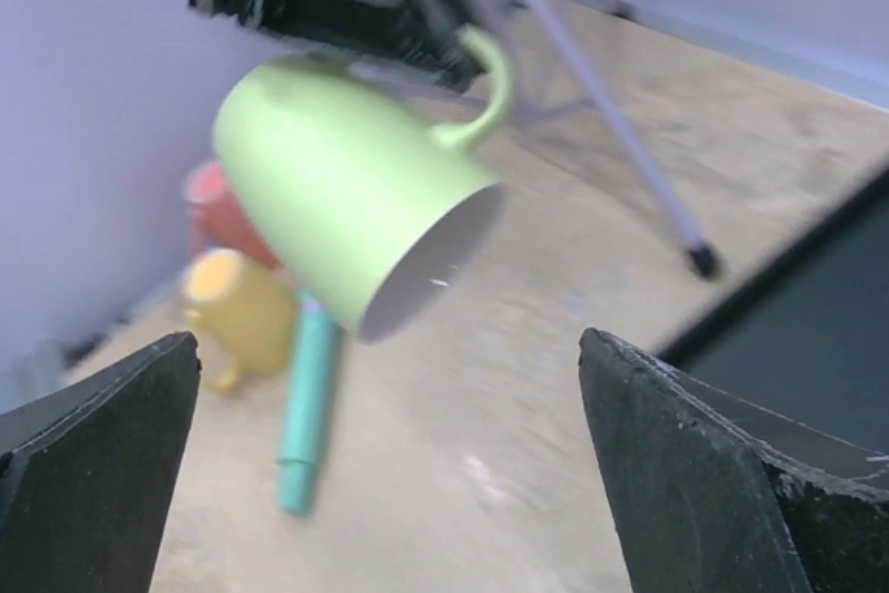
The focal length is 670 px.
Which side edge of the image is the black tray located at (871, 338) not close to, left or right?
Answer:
Left
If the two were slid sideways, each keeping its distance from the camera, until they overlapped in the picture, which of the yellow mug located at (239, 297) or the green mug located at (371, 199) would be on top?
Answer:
The green mug
